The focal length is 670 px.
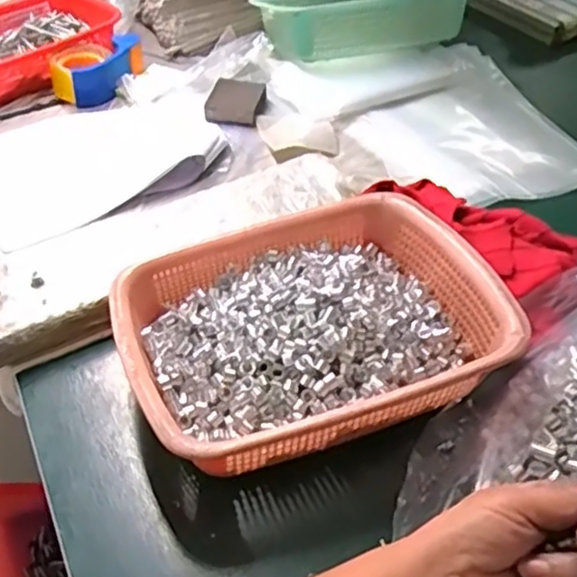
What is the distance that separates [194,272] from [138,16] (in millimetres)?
671

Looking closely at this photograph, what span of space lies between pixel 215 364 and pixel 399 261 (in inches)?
8.55

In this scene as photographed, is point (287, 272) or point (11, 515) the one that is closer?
point (287, 272)

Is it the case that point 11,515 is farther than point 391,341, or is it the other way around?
point 11,515

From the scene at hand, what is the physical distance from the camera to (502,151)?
0.828 metres

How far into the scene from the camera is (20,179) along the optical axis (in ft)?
3.006

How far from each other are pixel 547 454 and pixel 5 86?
81.3 centimetres

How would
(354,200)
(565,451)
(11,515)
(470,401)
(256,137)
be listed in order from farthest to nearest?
(11,515) → (256,137) → (354,200) → (470,401) → (565,451)

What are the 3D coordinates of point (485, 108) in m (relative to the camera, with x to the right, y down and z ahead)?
(0.246, -0.228, 0.888)

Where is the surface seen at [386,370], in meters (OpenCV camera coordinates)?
(0.074, 0.064, 0.534)

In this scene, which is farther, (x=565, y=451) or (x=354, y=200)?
(x=354, y=200)

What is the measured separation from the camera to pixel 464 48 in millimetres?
1017

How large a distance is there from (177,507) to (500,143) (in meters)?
0.586

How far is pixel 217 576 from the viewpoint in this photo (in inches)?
17.89

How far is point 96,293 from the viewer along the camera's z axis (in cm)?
59.7

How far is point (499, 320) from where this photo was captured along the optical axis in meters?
0.530

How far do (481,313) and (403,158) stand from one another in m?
0.320

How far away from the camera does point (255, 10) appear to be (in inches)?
41.38

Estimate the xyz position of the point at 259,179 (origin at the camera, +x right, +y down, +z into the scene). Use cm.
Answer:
(-3.3, -11.9, 73.0)

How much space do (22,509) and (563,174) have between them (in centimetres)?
95.6

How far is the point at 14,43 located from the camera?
1012 mm

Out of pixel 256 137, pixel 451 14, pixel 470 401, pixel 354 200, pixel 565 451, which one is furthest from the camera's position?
pixel 451 14

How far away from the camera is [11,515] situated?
1089mm
